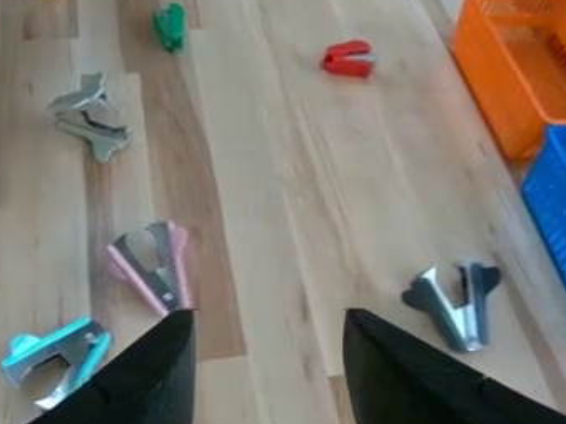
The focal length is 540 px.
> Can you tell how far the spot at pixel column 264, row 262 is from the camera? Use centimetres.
34.7 cm
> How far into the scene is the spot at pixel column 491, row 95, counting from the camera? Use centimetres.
44.0 cm
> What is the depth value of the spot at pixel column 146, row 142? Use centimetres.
38.0 cm
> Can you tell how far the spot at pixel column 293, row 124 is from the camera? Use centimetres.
41.6 cm
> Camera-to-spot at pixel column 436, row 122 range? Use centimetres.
44.5 cm
